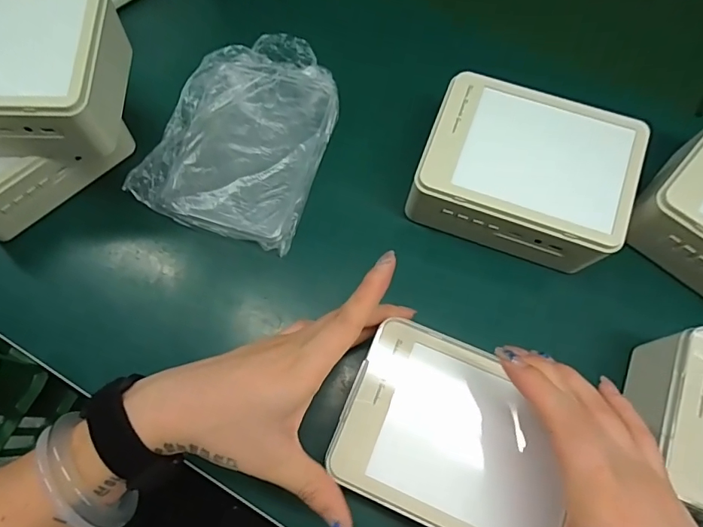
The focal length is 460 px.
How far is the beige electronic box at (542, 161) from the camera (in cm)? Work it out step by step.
Edges: (425, 145), (633, 205)
Actual span ≈ 16.0 cm
Span in pixels = √((633 − 425)² + (205 − 145)²) = 216 px
Distance = focal length × actual span ÷ span in pixels = 460 × 16.0 ÷ 216 = 34.1 cm
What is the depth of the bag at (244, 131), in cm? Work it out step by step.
Edges: (282, 33), (210, 232)
Actual span ≈ 17.2 cm
Span in pixels = √((282 − 210)² + (232 − 33)²) = 212 px
Distance = focal length × actual span ÷ span in pixels = 460 × 17.2 ÷ 212 = 37.3 cm
